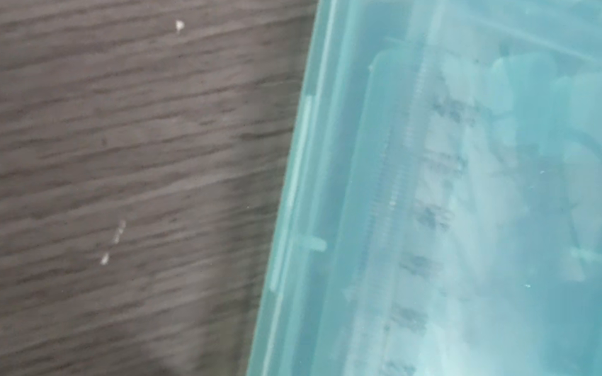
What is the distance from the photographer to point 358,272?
0.104m

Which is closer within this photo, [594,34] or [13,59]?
[13,59]

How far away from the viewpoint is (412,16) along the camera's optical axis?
105mm

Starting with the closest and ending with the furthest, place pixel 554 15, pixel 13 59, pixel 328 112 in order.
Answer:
1. pixel 13 59
2. pixel 328 112
3. pixel 554 15

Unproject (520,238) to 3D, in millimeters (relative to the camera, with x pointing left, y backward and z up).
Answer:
(-43, -116, -10)

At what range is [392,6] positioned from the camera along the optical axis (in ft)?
0.339

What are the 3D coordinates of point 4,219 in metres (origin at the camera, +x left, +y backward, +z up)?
(0.052, -0.073, -0.005)

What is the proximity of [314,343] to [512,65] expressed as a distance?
6.8 centimetres

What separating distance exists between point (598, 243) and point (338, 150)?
61 millimetres

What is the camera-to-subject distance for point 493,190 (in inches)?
4.43

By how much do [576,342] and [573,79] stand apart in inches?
2.07

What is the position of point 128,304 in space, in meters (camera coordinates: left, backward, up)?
(0.033, -0.085, -0.021)

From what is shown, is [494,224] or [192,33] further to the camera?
[494,224]

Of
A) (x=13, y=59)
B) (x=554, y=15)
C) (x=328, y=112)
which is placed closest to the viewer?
(x=13, y=59)

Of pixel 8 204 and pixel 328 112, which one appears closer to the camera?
pixel 8 204

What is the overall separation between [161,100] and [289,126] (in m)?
0.026

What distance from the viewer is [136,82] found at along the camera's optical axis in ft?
0.271

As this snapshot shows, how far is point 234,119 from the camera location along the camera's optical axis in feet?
0.302

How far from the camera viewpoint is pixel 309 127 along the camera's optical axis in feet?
0.323

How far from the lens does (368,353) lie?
0.345 feet

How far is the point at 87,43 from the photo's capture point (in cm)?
7.8

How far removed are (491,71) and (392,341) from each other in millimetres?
56

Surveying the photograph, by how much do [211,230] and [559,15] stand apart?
0.086 metres
